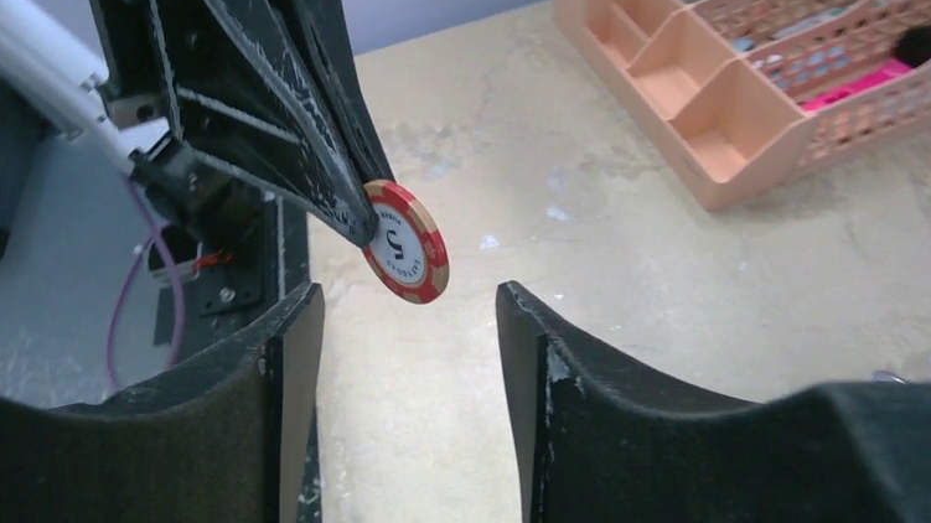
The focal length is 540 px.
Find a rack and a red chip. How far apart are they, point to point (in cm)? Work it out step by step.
Rack: at (735, 114), depth ~ 48.0 cm
Red chip: at (407, 257), depth ~ 15.7 cm
Offset across the image ~ 31.2 cm
Depth offset = 48.0 - 15.7 = 32.3 cm
Straight-line distance = sqrt(offset across the image**2 + depth offset**2) = sqrt(31.2**2 + 32.3**2) = 44.9 cm
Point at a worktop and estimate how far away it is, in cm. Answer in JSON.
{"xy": [575, 213], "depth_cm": 50.7}
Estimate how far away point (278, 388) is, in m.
0.093
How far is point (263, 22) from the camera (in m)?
0.146
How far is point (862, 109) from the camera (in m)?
0.423
